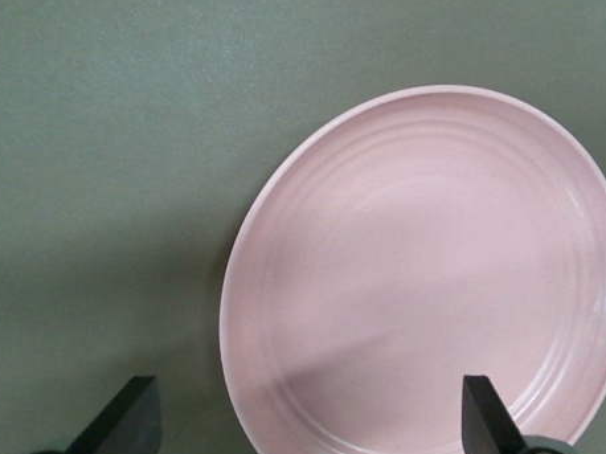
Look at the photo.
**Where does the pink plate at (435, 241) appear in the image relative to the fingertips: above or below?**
above

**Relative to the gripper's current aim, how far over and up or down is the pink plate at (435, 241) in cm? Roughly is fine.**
right 5 centimetres, then up 3 centimetres

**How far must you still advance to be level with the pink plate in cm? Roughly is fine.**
about 8 centimetres

